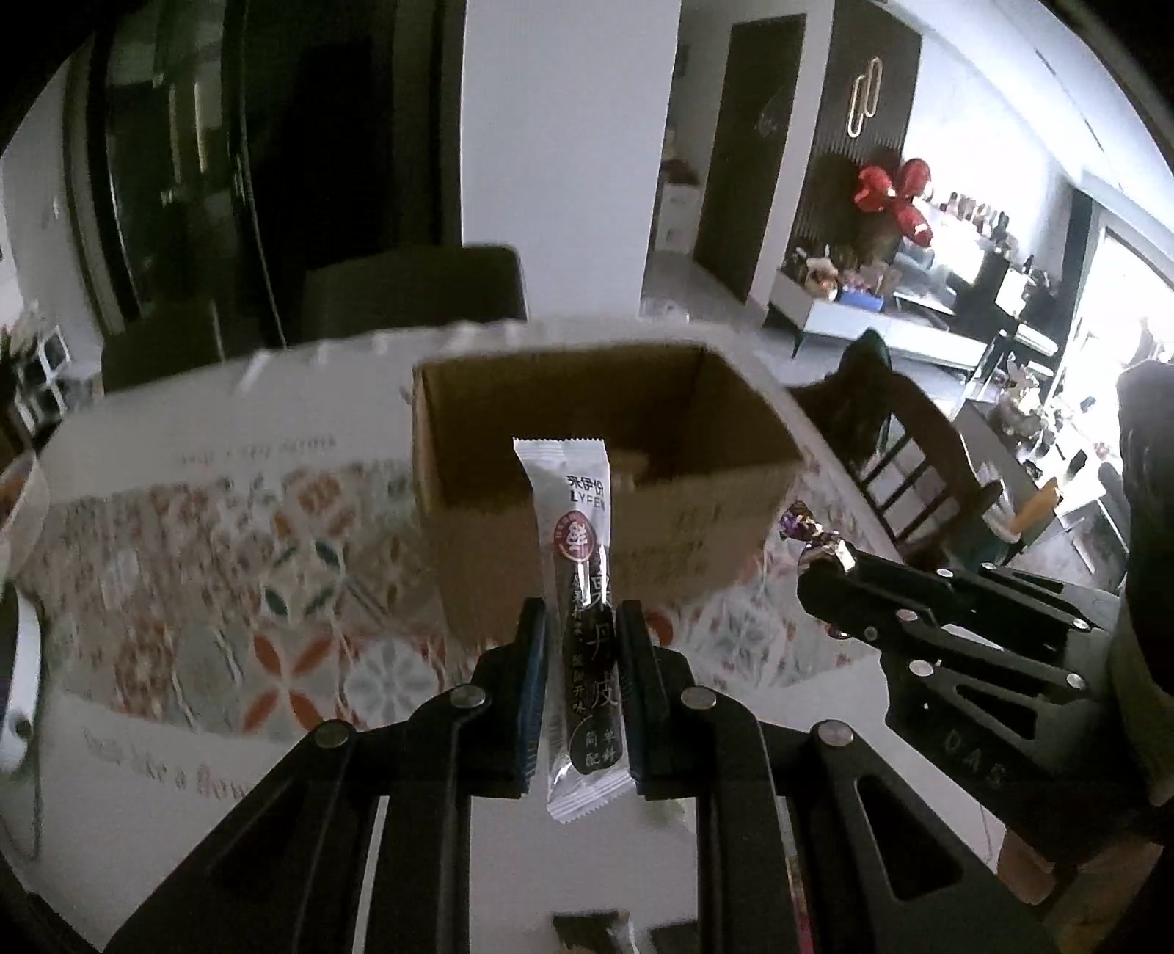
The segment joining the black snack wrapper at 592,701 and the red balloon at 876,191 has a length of 2782 millimeters.
